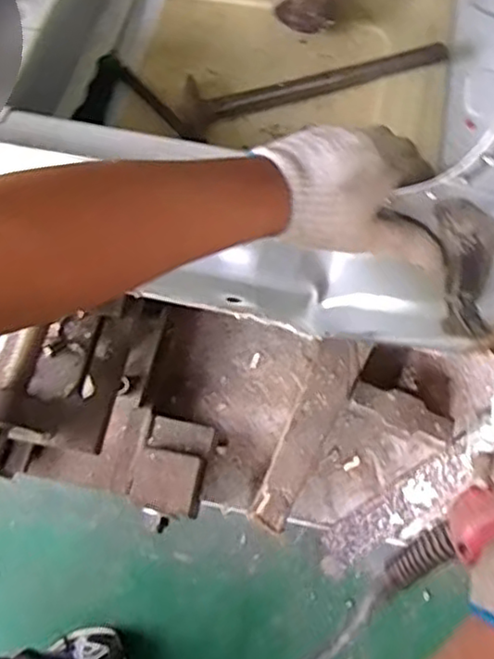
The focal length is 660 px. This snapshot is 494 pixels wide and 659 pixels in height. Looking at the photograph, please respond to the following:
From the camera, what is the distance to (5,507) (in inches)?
59.38

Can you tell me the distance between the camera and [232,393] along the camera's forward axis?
986mm

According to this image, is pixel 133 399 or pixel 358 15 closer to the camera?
pixel 358 15

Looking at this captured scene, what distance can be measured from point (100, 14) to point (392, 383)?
61.7 centimetres

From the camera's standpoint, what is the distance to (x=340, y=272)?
1.765 ft

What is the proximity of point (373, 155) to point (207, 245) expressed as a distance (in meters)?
0.140

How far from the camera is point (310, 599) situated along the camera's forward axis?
4.566 feet

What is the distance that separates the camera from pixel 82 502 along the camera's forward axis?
4.929ft

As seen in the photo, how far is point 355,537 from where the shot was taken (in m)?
0.922

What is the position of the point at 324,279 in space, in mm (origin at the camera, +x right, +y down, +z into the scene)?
(65, -43, 544)

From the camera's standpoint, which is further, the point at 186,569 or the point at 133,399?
the point at 186,569

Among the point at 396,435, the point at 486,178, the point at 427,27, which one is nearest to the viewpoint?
the point at 486,178

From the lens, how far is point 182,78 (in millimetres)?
741

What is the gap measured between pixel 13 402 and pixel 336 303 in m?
0.349

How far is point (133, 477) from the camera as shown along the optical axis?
3.005 feet

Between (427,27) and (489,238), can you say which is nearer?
(489,238)

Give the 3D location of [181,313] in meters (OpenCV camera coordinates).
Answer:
(-0.094, -0.030, 1.006)

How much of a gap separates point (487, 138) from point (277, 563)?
117.3cm

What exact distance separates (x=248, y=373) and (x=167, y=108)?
414 mm

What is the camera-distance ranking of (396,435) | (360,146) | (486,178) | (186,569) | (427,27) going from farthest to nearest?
(186,569) → (396,435) → (427,27) → (360,146) → (486,178)

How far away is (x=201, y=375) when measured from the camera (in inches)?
39.11

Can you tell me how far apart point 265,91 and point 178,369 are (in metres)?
0.445

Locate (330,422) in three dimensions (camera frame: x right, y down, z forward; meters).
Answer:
(0.115, 0.114, 0.942)
